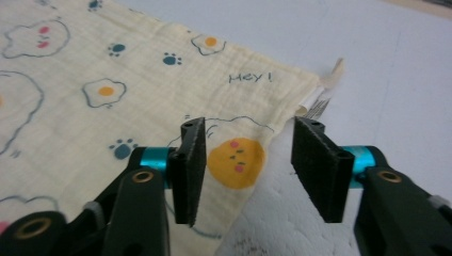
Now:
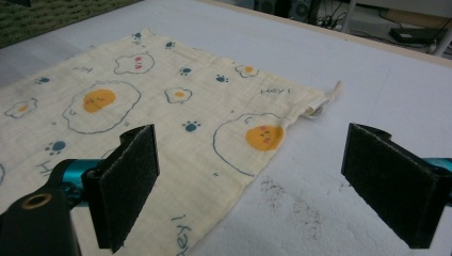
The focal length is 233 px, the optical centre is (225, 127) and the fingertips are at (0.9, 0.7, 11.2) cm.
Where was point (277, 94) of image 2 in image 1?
[253, 84]
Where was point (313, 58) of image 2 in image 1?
[302, 20]
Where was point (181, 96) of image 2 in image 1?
[109, 94]
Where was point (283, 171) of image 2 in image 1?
[265, 218]
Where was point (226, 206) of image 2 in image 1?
out of view
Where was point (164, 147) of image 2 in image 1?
[77, 196]
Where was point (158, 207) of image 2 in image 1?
out of view
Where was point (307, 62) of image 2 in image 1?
[293, 28]
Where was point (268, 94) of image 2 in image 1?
[239, 83]
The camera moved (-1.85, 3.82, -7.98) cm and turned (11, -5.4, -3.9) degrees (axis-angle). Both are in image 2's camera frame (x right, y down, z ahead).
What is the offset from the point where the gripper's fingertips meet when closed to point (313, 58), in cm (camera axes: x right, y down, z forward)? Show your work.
Same point in image 1: (302, 20)
Lens distortion: small
Without the rotation = (302, 20) rotated by (-11, 5.4, 3.9) degrees = (327, 73)
Parallax in y = 73 - 58 = 15 px
Pixels from centre = 73 - 127 = -54 px
Depth = (focal length * move down - pixels from centre * move ahead) / parallax = (233 * 3.82 - (-54) * (-7.98)) / 15 = (890.06 - 430.92) / 15 = 459.14 / 15 = 30.6 cm
Right of the camera ~ 11.7 cm
Down from the camera ~ -9.2 cm
From the fingertips = (right, down, depth) - fingertips = (11.7, -9.2, 30.6) - (0.9, 0.7, 11.2) = (10.8, -9.9, 19.4) cm
Between the fingers? no
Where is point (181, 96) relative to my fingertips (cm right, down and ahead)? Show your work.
Same point in image 1: (109, 94)
Lens distortion: small
Without the rotation = (109, 94) rotated by (-11, 5.4, 3.9) degrees = (137, 133)
Parallax in x = 137 - 181 = -44 px
Pixels from centre = 137 - 225 = -88 px
Depth = (focal length * move right - pixels from centre * move ahead) / parallax = (233 * (-1.85) - (-88) * (-7.98)) / (-44) = (-431.05 - 702.24) / (-44) = -1133.29 / (-44) = 25.8 cm
Right of the camera = (x - centre x) * depth / focal length = (181 - 225) * 25.8 / 233 = -4.9 cm
Down from the camera = (y - centre y) * depth / focal length = (96 - 127) * 25.8 / 233 = -3.4 cm
From the fingertips = (right, down, depth) - fingertips = (-4.9, -3.4, 25.8) - (0.9, 0.7, 11.2) = (-5.8, -4.1, 14.6) cm
Between the fingers? no
